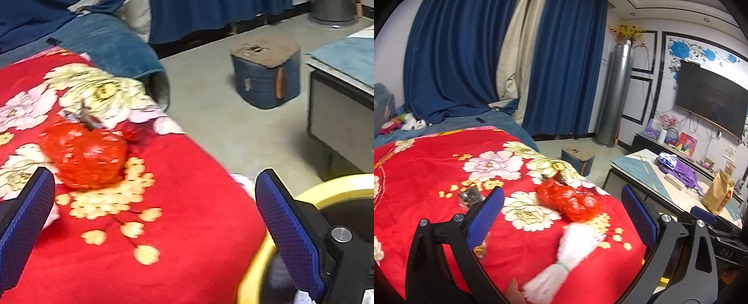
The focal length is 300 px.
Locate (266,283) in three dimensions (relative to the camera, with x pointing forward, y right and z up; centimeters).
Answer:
(27.4, 8.2, -13.6)

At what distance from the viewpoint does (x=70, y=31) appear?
1224 mm

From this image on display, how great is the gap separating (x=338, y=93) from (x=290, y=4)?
1.71m

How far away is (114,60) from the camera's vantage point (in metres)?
0.95

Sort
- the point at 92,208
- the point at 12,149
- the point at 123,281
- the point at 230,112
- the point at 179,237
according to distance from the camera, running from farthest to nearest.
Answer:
the point at 230,112 → the point at 12,149 → the point at 92,208 → the point at 179,237 → the point at 123,281

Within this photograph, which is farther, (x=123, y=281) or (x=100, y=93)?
(x=100, y=93)

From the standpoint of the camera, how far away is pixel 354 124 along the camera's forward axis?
2.280ft

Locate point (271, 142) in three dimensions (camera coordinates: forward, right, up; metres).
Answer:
(1.168, 0.340, 0.031)

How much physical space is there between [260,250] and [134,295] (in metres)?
0.14

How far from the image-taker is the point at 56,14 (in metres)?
1.50

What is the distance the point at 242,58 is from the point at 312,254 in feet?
4.20

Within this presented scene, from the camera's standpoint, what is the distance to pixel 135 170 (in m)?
0.31

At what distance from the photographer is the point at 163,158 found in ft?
1.01

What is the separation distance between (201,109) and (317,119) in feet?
2.29

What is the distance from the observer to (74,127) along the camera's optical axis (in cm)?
31.2

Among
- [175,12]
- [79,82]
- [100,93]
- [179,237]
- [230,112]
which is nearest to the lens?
[179,237]

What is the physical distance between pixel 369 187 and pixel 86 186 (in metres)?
0.32

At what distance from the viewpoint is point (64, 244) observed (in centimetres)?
23.7

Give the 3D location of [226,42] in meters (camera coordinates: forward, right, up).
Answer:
(2.006, 0.297, 0.772)

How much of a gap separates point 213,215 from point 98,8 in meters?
1.50

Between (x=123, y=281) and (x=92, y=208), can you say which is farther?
(x=92, y=208)

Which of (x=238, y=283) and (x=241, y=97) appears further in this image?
(x=241, y=97)

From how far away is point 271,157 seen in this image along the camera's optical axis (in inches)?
43.61
